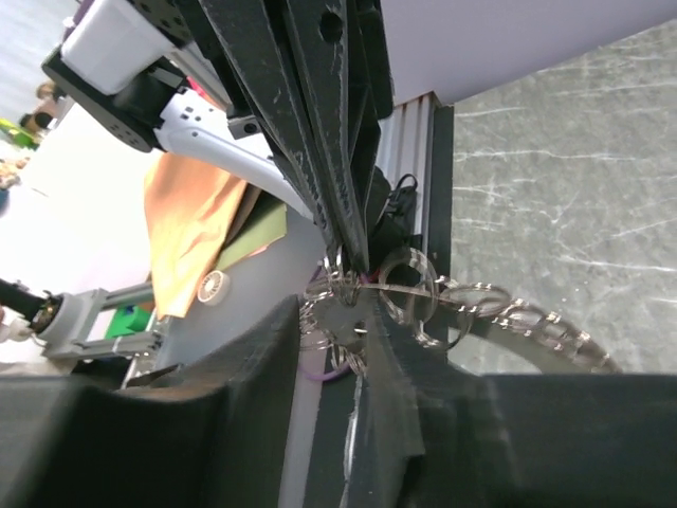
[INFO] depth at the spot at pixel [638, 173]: 43 centimeters.
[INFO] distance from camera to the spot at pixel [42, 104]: 231 centimeters.
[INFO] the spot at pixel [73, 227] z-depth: 130 centimeters.
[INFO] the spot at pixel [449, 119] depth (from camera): 64 centimeters.
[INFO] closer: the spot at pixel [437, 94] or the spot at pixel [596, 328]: The spot at pixel [596, 328].
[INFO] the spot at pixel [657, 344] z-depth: 34 centimeters.
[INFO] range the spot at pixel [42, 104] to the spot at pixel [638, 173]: 285 centimeters.
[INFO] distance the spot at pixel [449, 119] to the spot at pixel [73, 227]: 122 centimeters.
